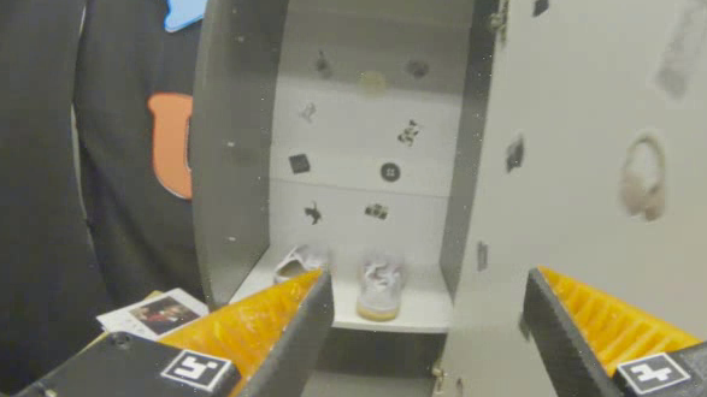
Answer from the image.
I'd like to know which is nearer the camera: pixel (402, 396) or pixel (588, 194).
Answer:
Pixel (588, 194).
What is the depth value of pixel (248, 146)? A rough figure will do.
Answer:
62cm.
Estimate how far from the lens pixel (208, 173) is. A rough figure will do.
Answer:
50cm.
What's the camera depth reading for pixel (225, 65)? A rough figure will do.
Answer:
49cm.
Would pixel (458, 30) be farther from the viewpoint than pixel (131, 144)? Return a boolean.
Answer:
False
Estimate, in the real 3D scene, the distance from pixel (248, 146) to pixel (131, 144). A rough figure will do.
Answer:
46cm.
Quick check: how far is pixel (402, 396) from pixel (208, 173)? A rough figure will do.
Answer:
53cm.
